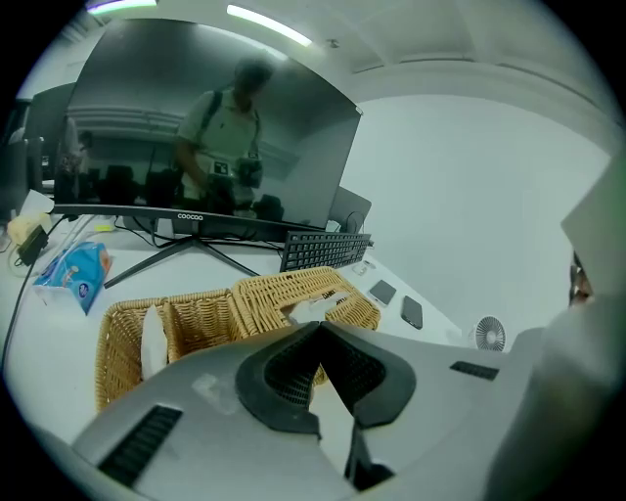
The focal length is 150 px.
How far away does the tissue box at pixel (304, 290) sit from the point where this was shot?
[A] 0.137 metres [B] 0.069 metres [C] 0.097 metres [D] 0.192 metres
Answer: D
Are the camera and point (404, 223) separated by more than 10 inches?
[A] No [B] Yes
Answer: B
